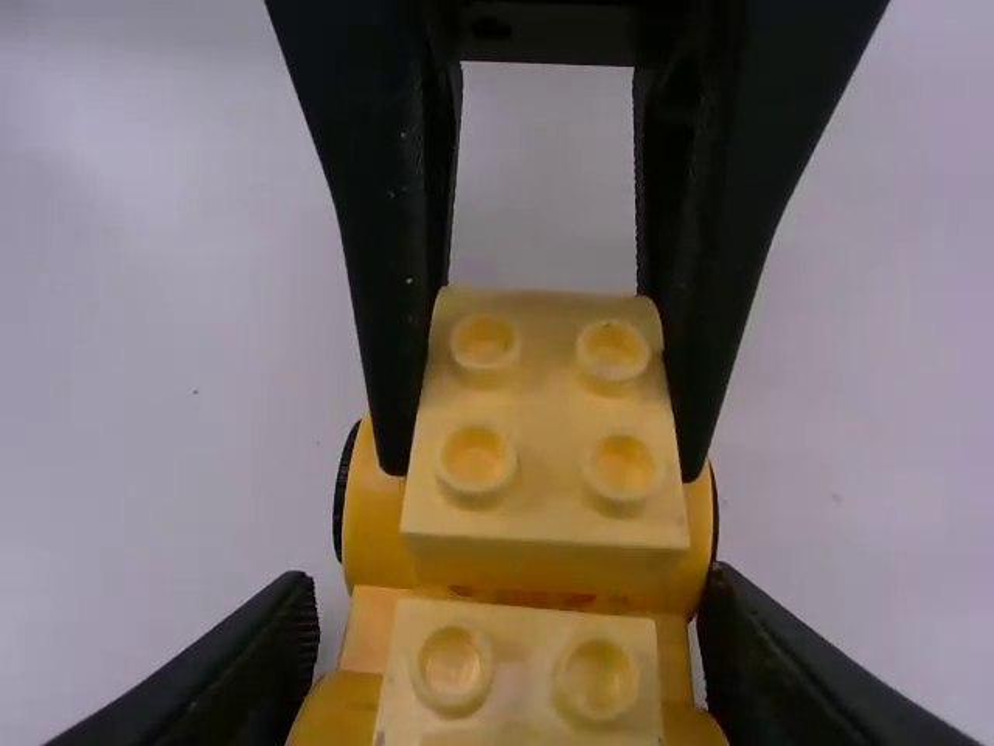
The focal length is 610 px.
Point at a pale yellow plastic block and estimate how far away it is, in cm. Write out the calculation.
Pixel: (482, 675)
Opposite edges: (385, 672), (656, 672)
Apparent size = 656 - 385 = 271 px
Actual size ≈ 3.0 cm
Distance from the camera = focal length · actual size / apparent size = 610 · 3.0 / 271 = 6.8 cm
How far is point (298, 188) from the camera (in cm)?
17.6
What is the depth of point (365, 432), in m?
0.091
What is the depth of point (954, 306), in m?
0.155
